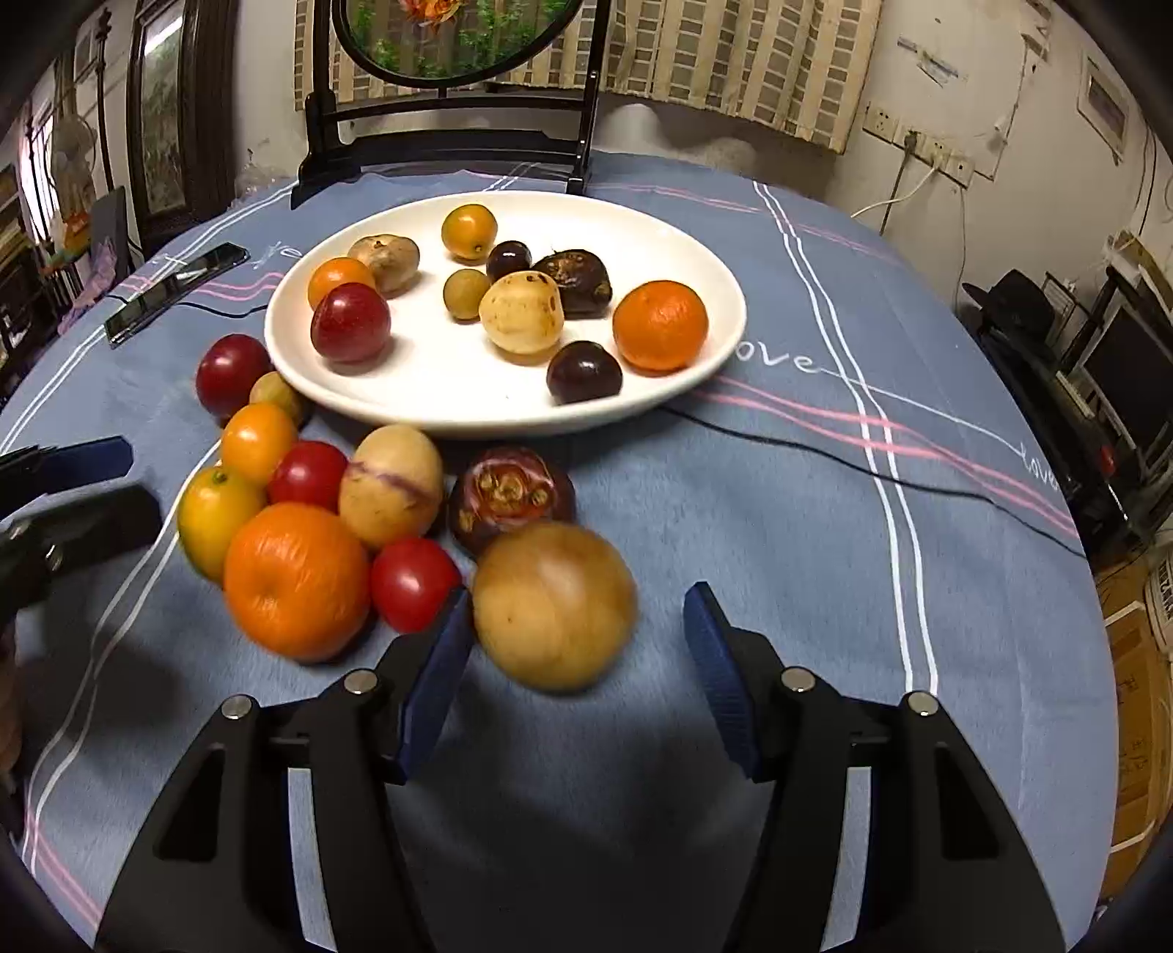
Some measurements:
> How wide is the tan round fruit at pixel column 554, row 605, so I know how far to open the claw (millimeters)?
41 mm
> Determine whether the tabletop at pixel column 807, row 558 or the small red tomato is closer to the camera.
The small red tomato
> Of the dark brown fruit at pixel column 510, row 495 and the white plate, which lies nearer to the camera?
The dark brown fruit
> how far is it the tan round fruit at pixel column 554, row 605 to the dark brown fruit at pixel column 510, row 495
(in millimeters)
45 mm
